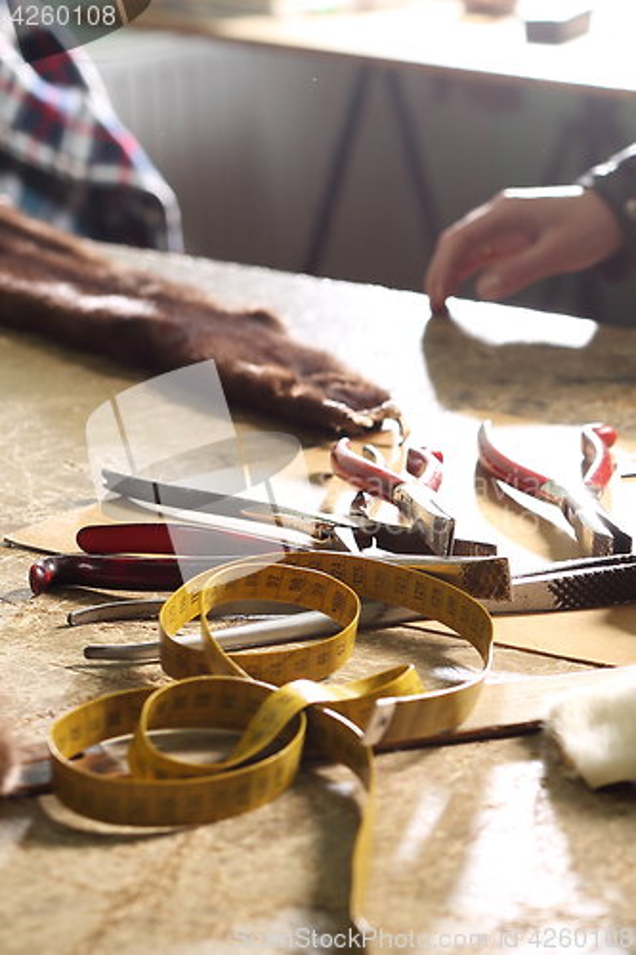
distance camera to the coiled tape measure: 70.1 cm
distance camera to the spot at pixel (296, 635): 78.2 cm
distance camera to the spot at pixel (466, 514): 93.8 cm
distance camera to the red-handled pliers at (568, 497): 89.5 cm
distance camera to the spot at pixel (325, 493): 96.9 cm
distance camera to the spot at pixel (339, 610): 79.5 cm
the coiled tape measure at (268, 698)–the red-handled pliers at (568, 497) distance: 28.5 cm
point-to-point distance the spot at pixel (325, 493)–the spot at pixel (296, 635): 20.3 cm
